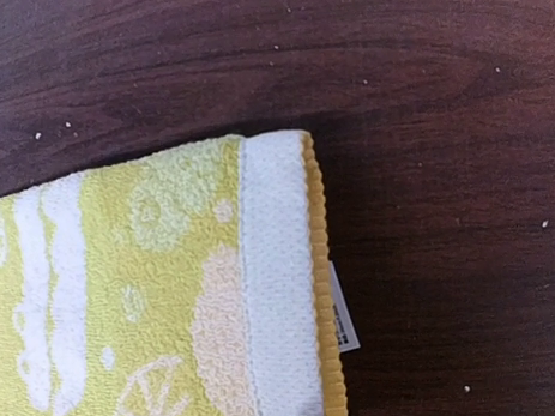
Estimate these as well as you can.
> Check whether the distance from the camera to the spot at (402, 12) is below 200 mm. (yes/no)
yes
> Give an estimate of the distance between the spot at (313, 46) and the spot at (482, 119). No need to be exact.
7 cm
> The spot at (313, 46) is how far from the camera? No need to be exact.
14 cm
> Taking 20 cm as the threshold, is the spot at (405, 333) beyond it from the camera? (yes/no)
no
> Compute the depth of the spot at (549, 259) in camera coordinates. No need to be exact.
11 cm
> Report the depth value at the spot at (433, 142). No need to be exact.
13 cm
